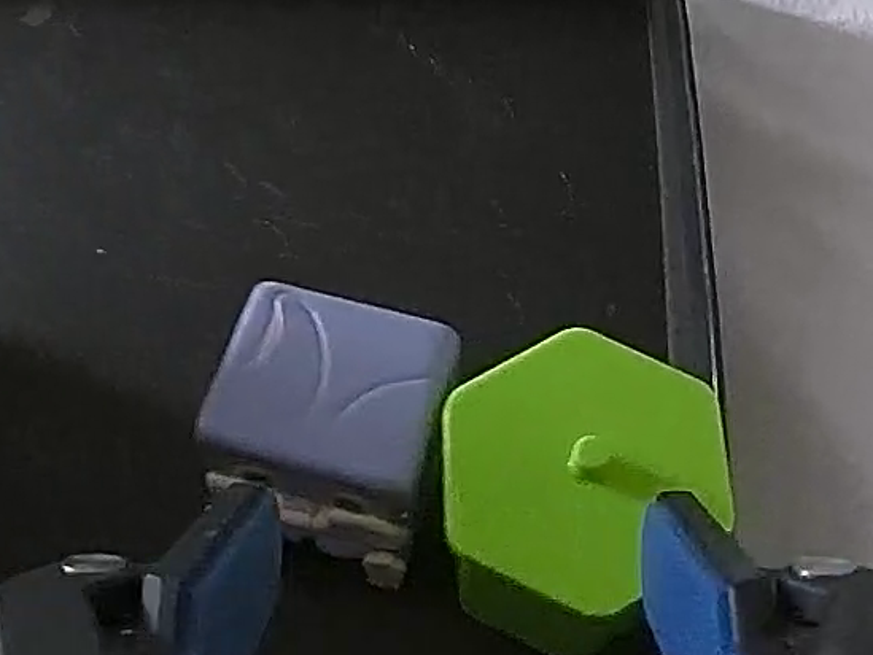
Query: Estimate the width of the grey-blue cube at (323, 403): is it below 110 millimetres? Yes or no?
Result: yes
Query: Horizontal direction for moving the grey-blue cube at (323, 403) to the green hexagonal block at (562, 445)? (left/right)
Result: right
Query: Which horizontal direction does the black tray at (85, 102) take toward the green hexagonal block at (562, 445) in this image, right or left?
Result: right
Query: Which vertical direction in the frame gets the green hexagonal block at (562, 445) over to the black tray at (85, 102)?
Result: up
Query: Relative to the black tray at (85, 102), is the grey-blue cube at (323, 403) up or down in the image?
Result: down
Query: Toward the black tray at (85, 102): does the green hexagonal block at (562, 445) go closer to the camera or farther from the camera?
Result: farther
